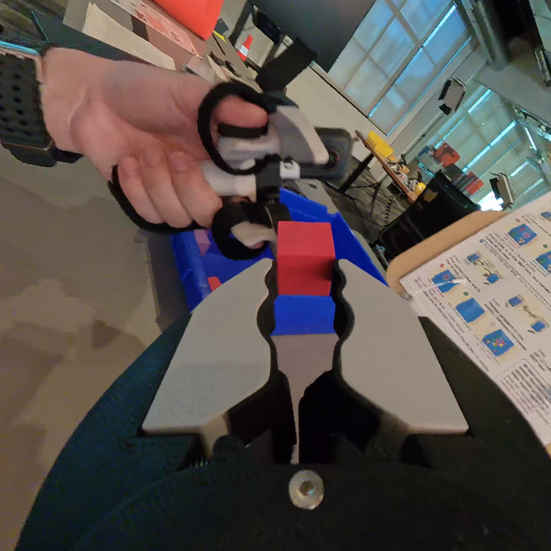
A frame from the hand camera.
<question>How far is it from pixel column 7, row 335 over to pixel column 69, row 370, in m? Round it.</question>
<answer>0.05 m</answer>
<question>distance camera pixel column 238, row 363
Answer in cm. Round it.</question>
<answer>8 cm</answer>
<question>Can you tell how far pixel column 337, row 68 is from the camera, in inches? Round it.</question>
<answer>195 in</answer>
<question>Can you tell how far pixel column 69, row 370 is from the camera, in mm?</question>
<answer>245 mm</answer>
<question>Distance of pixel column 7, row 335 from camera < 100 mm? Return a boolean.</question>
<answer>false</answer>
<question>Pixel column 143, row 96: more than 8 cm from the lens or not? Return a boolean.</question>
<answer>true</answer>
